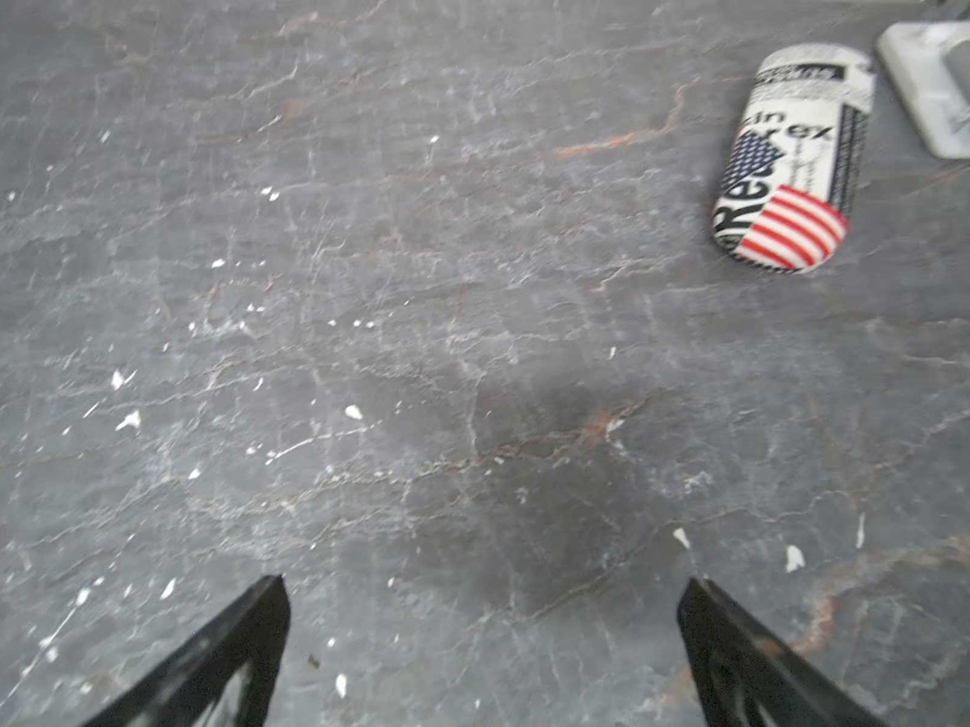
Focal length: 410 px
Going 120 mm along the direction the fingers point: short of the white bracket at pixel (969, 88) still?
Yes.
Going 350 mm along the direction the fingers point: short of the printed can at pixel (792, 156) still?
No.
how far to strafe and how far to raise or lower to aim at the white bracket at pixel (969, 88)
I need it in millimetres. Just the number. Positive means right and down.
[+293, -118]
On which side, left or right, of the fingers is the printed can at pixel (792, 156)?
right
I'd like to know the vertical offset, gripper frame, from my fingers' line to the printed can at pixel (792, 156). I need it in millimetres. Just the number. Use signs: + is down.
-84
